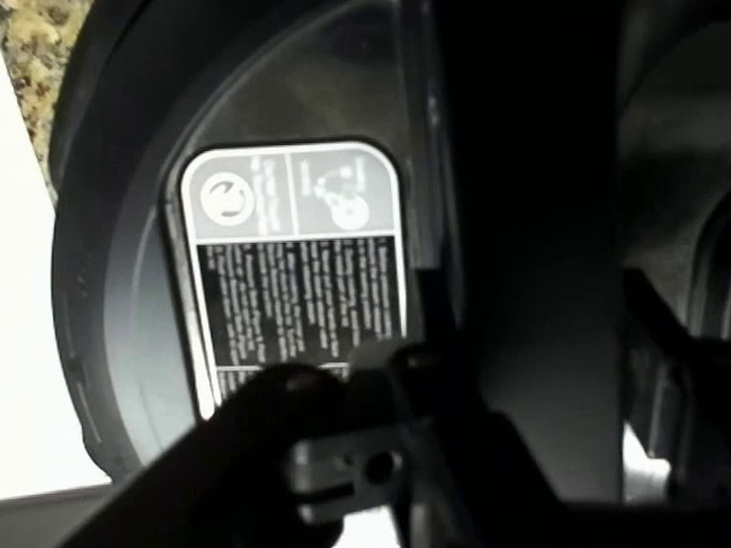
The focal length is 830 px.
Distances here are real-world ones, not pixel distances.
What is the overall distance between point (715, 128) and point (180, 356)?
0.428 feet

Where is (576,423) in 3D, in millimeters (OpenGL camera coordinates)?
(38, -27, -148)

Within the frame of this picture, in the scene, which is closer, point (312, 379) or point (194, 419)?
point (312, 379)

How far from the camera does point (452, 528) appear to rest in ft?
0.292

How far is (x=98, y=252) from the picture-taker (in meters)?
0.187

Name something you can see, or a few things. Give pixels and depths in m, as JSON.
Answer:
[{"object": "tall arched handle", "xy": [542, 179], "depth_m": 0.141}]

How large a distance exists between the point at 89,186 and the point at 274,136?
0.045m

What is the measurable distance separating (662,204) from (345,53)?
0.079m

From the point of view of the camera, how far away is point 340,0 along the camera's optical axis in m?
0.162

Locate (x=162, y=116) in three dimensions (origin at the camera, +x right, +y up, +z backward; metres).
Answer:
(-0.042, 0.033, -0.173)

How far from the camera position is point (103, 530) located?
0.090m

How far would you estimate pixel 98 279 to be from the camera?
0.620 feet

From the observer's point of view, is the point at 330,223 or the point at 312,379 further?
the point at 330,223

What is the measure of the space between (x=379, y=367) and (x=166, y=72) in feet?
0.274

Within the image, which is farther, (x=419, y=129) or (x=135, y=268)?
(x=135, y=268)

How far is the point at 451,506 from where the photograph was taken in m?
0.089

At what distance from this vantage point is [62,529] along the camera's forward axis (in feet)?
2.138

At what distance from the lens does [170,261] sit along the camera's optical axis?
0.184 meters
